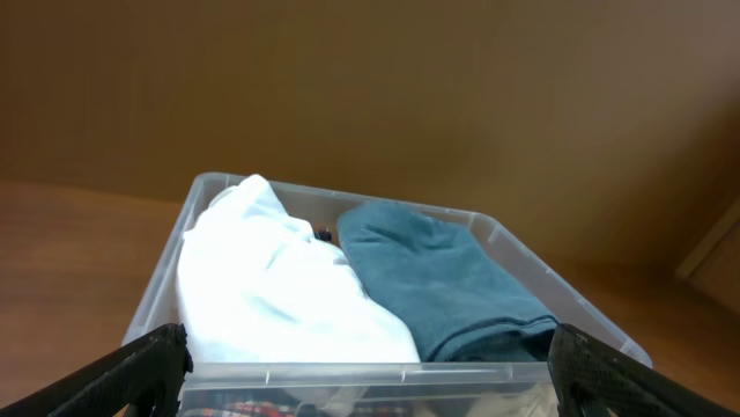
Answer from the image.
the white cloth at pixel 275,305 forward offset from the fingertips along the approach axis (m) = 0.14
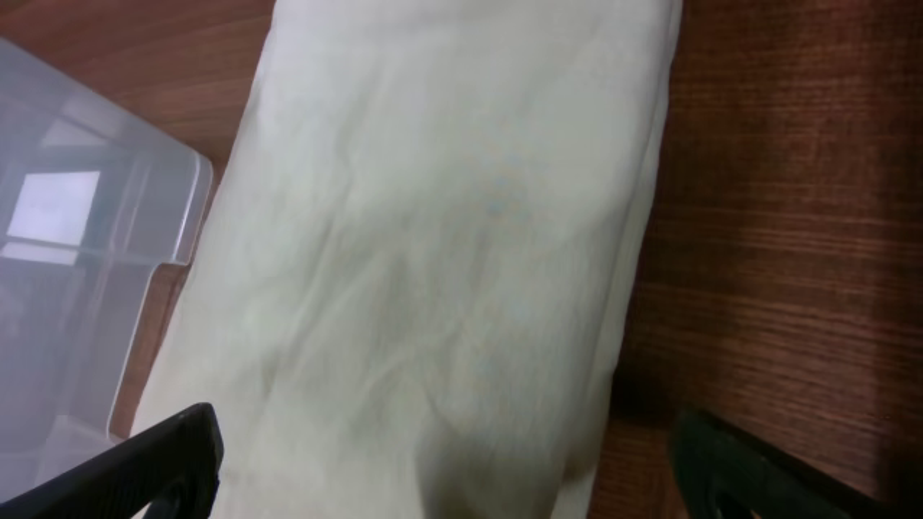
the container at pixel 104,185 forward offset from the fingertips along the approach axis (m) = 0.15
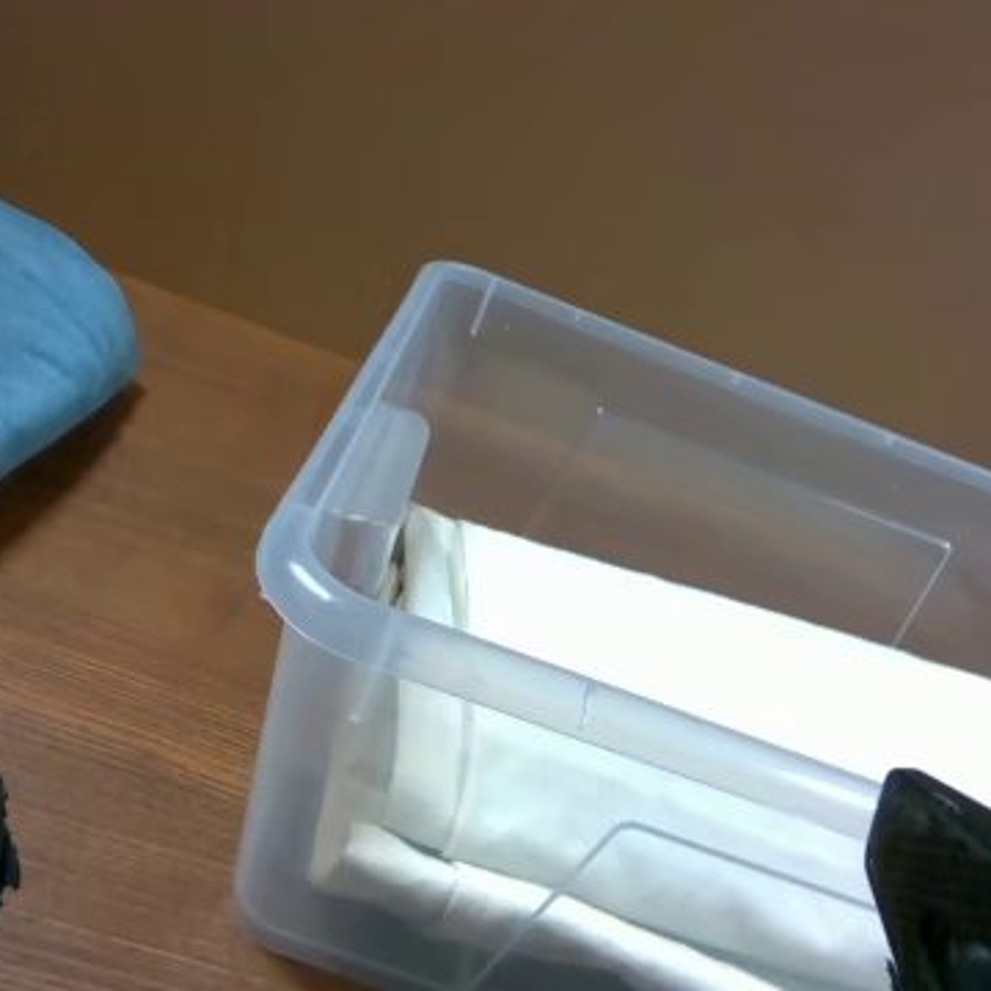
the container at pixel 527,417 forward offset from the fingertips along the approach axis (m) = 0.33
